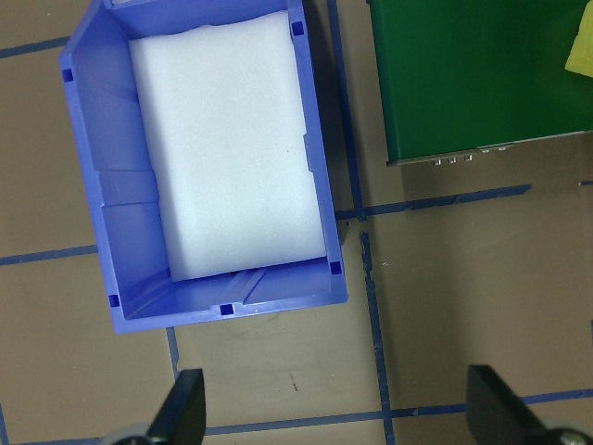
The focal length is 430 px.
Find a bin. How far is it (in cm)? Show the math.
Pixel: (89, 184)
Edges: (82, 172), (321, 136)
Span in the image = √((321 - 82)² + (172 - 136)²) = 242 px
True span ≈ 20.1 cm
Depth = focal length · true span / span in the image = 430 · 20.1 / 242 = 35.7 cm
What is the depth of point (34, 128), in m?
0.499
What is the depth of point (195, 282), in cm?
45.4
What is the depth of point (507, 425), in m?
0.113
